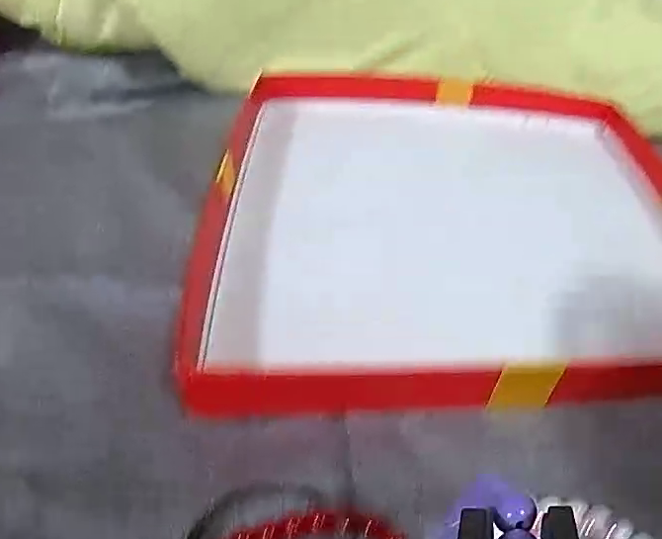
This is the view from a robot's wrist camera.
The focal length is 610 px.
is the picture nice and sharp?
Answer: no, it's pretty blurry
closer to camera: the point at <386, 122> or the red box seen at <350, 388>?
Answer: The red box seen at <350, 388>.
What's the straight distance from the point at <71, 23> over to the red box seen at <350, 388>? Round it.
Answer: 39cm.
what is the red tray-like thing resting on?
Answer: it's resting on a dark grey cloth.
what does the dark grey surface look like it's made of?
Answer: it looks like some kind of fabric, maybe a sheet or cover.
